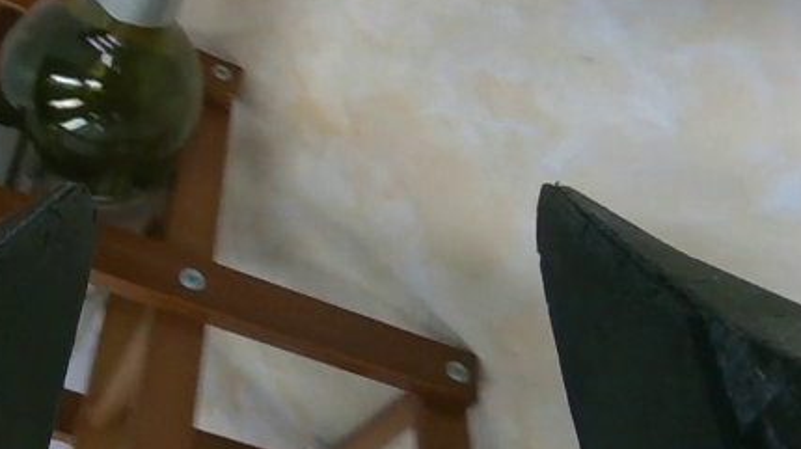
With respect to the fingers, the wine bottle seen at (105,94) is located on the left.
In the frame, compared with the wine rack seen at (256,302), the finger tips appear higher.
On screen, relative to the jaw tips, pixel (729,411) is lower.
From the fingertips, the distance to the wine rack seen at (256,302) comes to 139 mm.
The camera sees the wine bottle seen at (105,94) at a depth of 267 mm.
